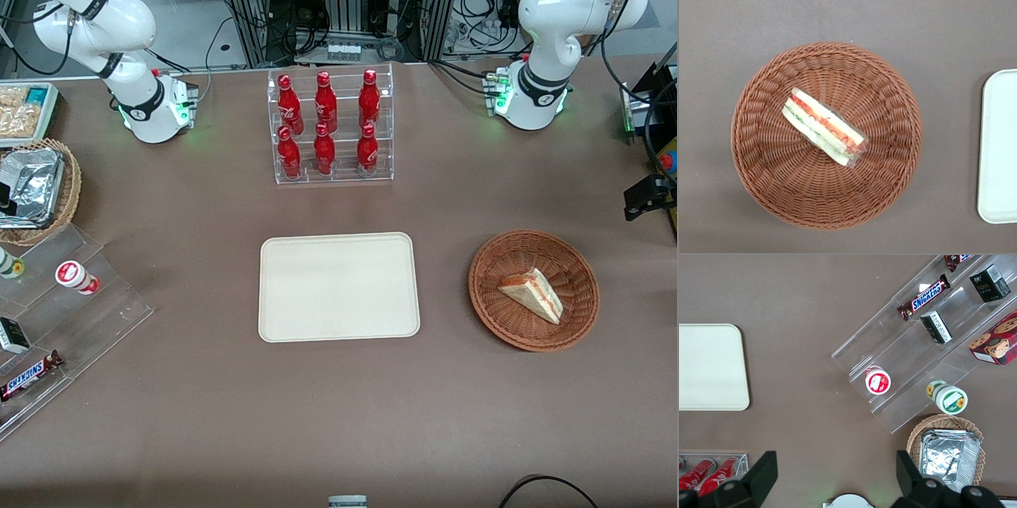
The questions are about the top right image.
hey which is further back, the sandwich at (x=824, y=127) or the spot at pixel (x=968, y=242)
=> spot at pixel (x=968, y=242)
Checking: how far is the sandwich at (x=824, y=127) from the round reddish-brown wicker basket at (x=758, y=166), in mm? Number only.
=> 149
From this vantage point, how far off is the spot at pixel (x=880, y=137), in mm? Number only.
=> 586
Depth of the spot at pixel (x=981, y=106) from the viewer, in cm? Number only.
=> 61.0
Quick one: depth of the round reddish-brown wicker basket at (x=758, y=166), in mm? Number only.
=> 559
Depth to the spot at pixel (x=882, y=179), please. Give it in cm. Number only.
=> 58.2
